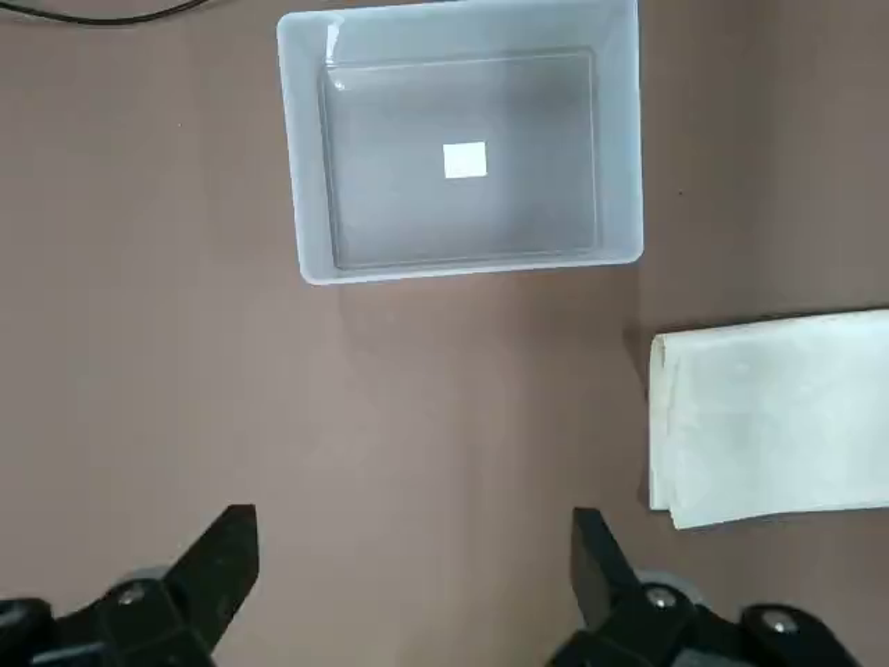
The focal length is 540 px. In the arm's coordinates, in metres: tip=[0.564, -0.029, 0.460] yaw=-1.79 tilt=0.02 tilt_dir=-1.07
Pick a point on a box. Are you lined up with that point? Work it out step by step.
Box: at (299, 167)
Spot straight below the gripper: (439, 341)
Error right in the picture ≈ -0.130 m
Error up in the picture ≈ 0.176 m
Picture right, in the arm's axes = (cos(yaw), sin(yaw)) = (cos(-1.79), sin(-1.79)) = (-0.217, -0.976)
Picture up, in the arm's axes = (-sin(yaw), cos(yaw)) = (0.976, -0.217)
Move = error right × picture right + error up × picture up = -0.130 × (-0.217, -0.976) + 0.176 × (0.976, -0.217) = (0.200, 0.089) m
New position = tip + move = (0.564, -0.029) + (0.200, 0.089) = (0.764, 0.060) m
Distance to move = √(0.200² + 0.089²) = 0.219 m
Lined up (within 0.02 m)? 0.219 ≥ 0.02, so no
